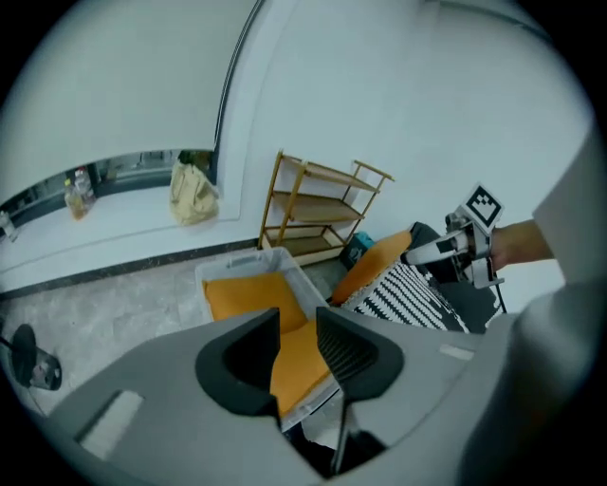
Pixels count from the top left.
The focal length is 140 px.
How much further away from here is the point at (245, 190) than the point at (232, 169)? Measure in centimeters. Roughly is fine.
12cm

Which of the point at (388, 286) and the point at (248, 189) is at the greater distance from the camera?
The point at (248, 189)

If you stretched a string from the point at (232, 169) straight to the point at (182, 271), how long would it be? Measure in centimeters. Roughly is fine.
65cm

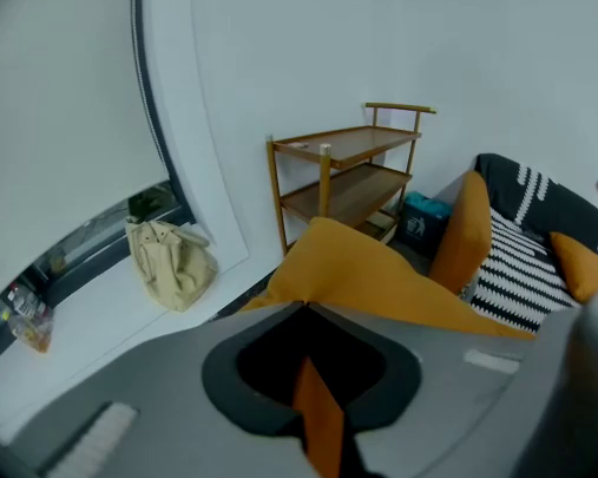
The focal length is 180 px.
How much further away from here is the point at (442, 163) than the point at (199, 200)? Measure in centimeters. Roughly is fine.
30cm

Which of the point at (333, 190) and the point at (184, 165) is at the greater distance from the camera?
The point at (333, 190)

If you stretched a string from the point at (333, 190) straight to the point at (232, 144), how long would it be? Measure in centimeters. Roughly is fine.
44cm

